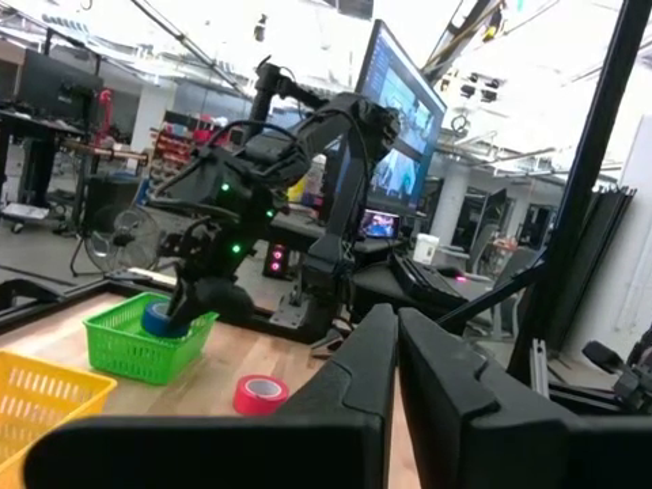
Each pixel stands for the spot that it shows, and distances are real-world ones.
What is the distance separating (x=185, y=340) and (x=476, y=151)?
4.256 m

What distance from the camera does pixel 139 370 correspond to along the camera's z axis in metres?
0.522

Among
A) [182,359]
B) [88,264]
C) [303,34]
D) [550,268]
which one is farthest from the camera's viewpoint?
[303,34]

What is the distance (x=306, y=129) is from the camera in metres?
0.563

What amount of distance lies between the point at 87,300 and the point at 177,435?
0.768 metres

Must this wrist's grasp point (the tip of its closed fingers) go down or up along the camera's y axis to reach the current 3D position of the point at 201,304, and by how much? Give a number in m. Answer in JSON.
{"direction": "down", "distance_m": 0.054}

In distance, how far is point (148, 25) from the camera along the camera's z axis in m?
4.348

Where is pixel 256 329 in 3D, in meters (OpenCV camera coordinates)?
(-0.118, 0.145, 0.757)

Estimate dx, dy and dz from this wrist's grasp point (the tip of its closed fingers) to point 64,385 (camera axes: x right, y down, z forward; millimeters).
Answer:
(-245, 103, 287)

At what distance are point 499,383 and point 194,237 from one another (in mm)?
494

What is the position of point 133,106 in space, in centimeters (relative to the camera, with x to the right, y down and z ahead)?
(-193.0, -138.9, 456.6)

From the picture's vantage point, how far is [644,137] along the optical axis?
3.194 m

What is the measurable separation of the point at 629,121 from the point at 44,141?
4580 mm

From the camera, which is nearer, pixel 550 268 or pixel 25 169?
pixel 550 268

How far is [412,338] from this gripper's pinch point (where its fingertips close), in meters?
0.022

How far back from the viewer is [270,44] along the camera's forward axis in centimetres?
430.7

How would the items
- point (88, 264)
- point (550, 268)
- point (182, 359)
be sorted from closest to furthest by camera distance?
point (182, 359), point (550, 268), point (88, 264)

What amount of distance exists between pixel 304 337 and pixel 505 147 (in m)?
4.096

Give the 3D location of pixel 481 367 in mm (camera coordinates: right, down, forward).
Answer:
(26, 20, 71)

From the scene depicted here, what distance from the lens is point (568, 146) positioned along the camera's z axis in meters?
4.074

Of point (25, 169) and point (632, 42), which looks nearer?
point (632, 42)

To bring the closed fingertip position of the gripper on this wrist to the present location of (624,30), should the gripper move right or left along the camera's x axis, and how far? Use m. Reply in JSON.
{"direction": "right", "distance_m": 0.418}

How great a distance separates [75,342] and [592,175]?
774 millimetres

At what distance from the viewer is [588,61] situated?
370.4 centimetres

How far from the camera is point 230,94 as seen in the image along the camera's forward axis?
14.665 feet

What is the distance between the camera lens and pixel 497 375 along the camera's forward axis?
2.67 inches

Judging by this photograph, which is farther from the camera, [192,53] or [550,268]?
[192,53]
